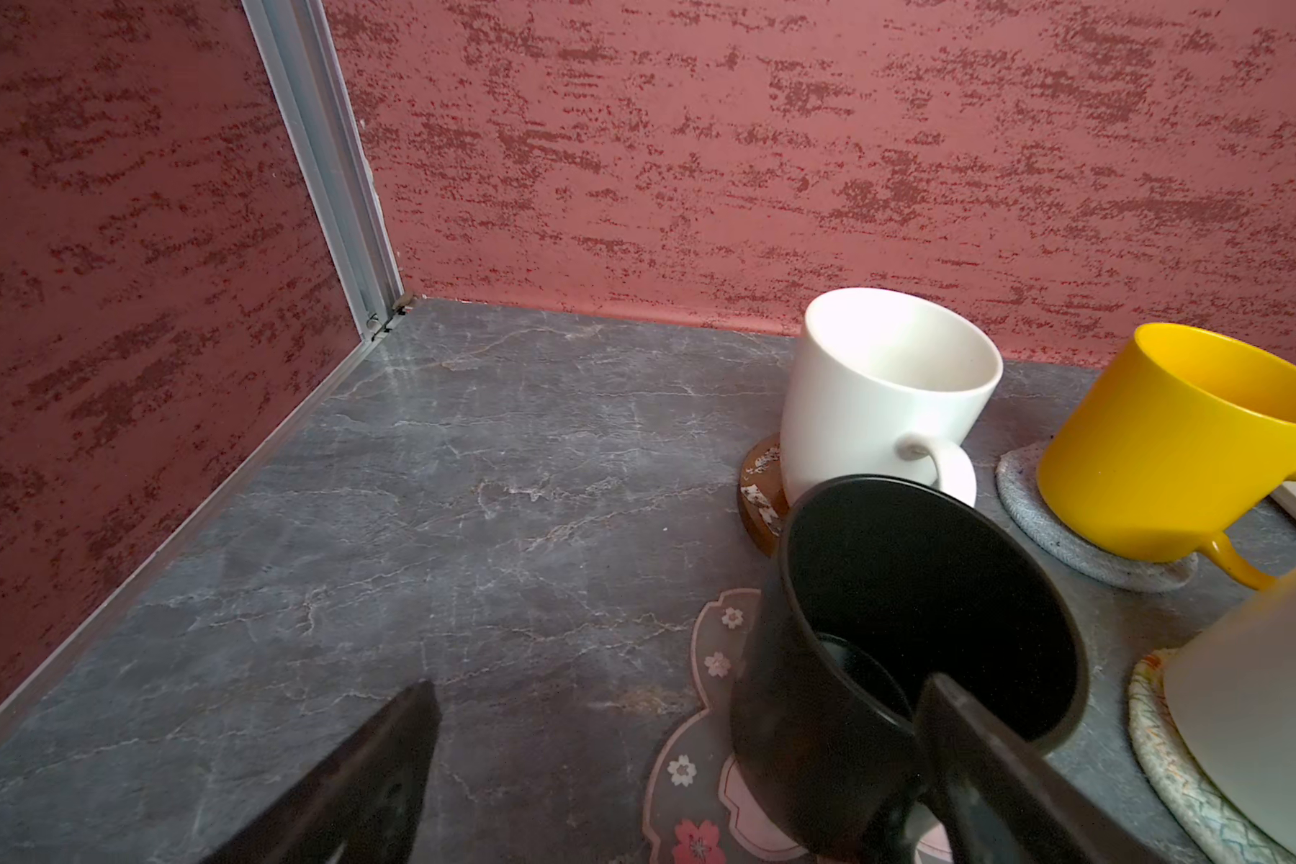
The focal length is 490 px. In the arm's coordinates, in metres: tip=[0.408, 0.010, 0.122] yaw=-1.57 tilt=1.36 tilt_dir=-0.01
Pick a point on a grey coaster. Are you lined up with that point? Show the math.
Grey coaster: at (1037, 517)
Going straight down, the gripper lands: below the picture
Error right in the picture ~ 0.227 m
Error up in the picture ~ 0.153 m
Picture right, in the arm's axes = (cos(yaw), sin(yaw)) = (cos(-1.57), sin(-1.57)) = (0.001, -1.000)
Picture up, in the arm's axes = (-sin(yaw), cos(yaw)) = (1.000, 0.001)
Move = error right * picture right + error up * picture up = 0.227 * (0.001, -1.000) + 0.153 * (1.000, 0.001) = (0.153, -0.227) m
Goal = tip + move = (0.408, 0.010) + (0.153, -0.227) = (0.561, -0.217) m
Length of the move = sqrt(0.153**2 + (-0.227)**2) = 0.274 m
Lined up (within 0.02 m)? 0.274 >= 0.02, so no
